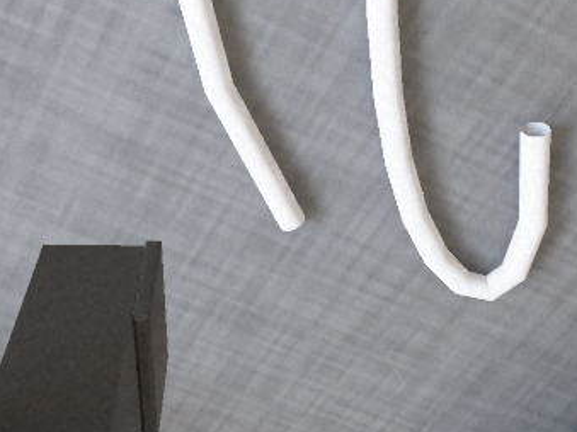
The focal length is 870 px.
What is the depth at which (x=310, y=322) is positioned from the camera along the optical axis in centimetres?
24.2

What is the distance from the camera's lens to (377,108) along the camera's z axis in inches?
7.77

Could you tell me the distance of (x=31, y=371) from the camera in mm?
87

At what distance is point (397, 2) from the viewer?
182 millimetres

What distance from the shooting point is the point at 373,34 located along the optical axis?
0.607 ft

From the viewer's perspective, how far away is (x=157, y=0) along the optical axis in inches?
7.25

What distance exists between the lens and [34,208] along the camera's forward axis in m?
0.215
